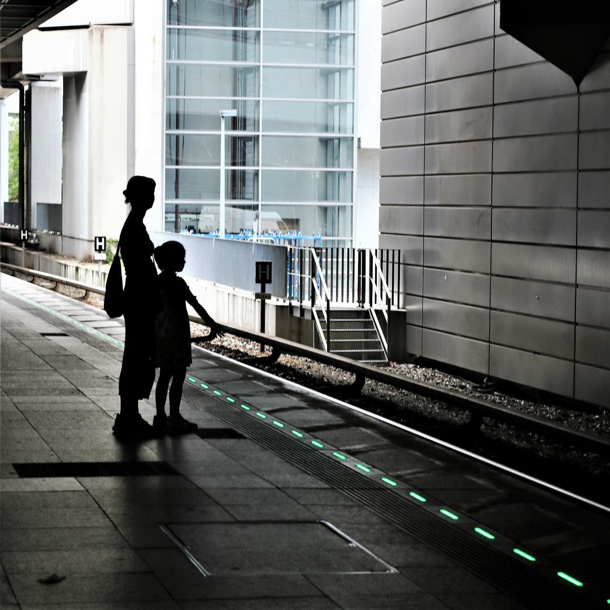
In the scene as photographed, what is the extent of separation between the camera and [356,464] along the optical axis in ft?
23.9

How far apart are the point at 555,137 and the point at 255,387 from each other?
539cm

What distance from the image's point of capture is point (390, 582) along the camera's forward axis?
475 cm

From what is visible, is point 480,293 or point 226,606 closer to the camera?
point 226,606

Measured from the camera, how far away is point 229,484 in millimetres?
6535

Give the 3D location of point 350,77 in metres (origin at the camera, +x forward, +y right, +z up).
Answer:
(35.50, 1.60, 8.00)

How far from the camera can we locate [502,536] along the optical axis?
5594 mm

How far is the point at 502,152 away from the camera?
566 inches

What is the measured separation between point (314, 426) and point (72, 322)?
9798 mm

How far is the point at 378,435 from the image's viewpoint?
27.3 ft

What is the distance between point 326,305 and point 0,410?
379 inches

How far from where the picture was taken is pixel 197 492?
629 cm

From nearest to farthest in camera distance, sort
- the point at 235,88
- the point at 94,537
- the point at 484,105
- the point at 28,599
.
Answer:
the point at 28,599 → the point at 94,537 → the point at 484,105 → the point at 235,88

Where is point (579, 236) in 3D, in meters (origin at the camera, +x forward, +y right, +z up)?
(12.66, 3.43, 0.85)

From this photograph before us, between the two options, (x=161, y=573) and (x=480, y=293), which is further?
(x=480, y=293)

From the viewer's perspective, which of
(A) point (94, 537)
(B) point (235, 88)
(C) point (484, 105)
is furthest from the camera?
(B) point (235, 88)

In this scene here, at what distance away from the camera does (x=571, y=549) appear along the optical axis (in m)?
5.41

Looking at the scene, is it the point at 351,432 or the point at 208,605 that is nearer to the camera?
the point at 208,605

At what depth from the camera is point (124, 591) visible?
4457 millimetres

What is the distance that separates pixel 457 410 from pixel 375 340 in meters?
6.33

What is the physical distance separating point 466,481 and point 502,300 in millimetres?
8033

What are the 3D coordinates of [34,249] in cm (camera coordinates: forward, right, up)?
(4653, -1243, 256)

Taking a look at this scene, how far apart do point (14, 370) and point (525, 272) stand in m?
6.90
